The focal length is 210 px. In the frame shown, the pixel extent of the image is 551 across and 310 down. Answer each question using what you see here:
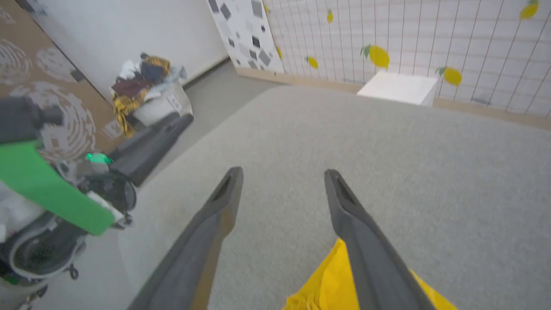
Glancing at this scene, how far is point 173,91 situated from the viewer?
4.345 feet

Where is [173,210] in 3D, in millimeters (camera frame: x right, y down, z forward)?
(-165, 90, 340)

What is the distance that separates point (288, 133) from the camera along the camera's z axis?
37.8 cm

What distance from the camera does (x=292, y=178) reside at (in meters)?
0.300

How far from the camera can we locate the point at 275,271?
223 mm

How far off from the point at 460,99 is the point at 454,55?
0.158 metres

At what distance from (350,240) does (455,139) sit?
28.9 cm

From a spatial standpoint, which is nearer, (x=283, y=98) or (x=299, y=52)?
(x=283, y=98)

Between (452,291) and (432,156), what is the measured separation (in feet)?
0.508

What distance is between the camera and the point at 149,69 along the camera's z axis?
1.191 metres

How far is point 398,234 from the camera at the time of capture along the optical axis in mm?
209

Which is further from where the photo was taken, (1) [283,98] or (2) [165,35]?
(2) [165,35]

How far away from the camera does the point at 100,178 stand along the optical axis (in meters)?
0.207

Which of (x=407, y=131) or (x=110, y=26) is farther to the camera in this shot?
(x=110, y=26)

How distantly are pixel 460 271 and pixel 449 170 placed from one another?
0.114m

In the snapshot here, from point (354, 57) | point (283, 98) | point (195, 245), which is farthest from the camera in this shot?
point (354, 57)

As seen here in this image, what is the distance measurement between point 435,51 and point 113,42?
1.886 metres

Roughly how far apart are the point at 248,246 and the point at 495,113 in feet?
2.919

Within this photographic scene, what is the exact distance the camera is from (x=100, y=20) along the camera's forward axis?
1.353 meters

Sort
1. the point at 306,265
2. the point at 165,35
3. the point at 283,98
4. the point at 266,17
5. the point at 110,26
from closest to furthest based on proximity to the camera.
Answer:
1. the point at 306,265
2. the point at 283,98
3. the point at 266,17
4. the point at 110,26
5. the point at 165,35

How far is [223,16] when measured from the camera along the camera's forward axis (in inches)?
51.80

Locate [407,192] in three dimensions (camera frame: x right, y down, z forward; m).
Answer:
(0.148, 0.043, 0.236)

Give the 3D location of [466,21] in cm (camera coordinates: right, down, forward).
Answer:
(54.6, -38.1, 57.6)
